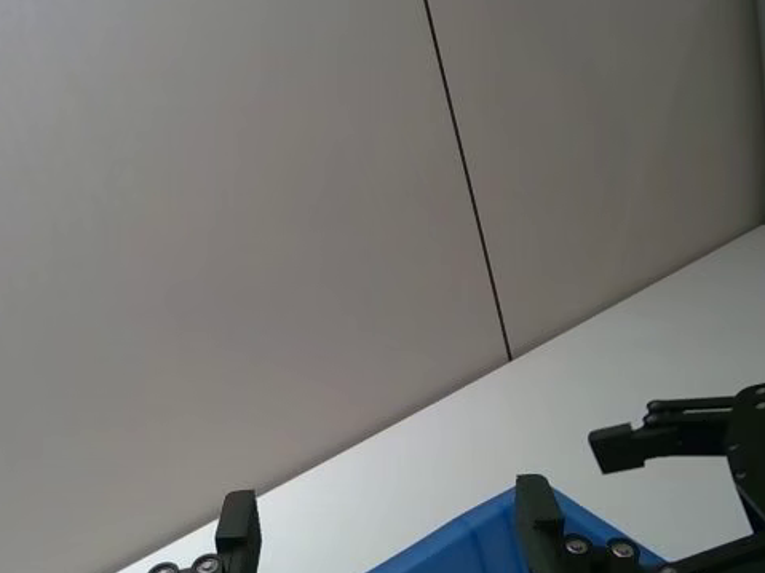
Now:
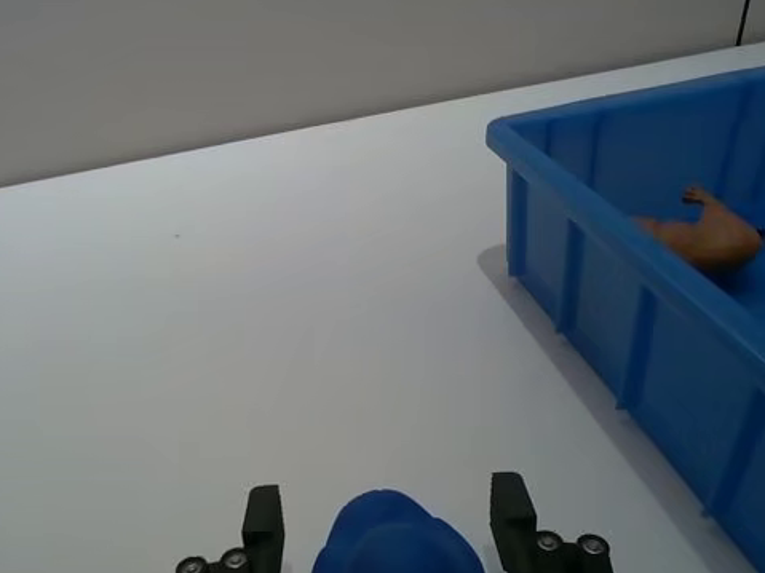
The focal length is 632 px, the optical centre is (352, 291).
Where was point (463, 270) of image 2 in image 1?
out of view
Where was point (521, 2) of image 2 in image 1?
[316, 394]
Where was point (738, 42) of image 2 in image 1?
[510, 357]
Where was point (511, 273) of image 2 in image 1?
out of view
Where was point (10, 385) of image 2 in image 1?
out of view
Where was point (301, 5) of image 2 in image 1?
[117, 468]
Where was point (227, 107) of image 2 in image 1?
out of view
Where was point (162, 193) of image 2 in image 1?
out of view
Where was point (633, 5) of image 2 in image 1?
[412, 362]
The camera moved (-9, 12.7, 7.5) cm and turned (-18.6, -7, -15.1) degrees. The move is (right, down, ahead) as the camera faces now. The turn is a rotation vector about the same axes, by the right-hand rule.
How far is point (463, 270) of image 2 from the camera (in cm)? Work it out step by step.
In image 1: out of view, so can't triangulate
Depth by eye: about 30.3 cm
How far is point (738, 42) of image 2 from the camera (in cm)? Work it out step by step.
In image 1: (510, 357)
Lens distortion: small
Corrected for the turn = (510, 357) rotated by (18.6, 7, 15.1) degrees = (600, 202)
Disparity in y = 202 - 42 = 160 px
Pixels from centre = 202 - 291 = -89 px
Depth = (focal length * move down - pixels from centre * move ahead) / disparity = (632 * 12.7 - (-89) * 7.5) / 160 = (8026.4 - (-667.5)) / 160 = 8693.9 / 160 = 54.3 cm
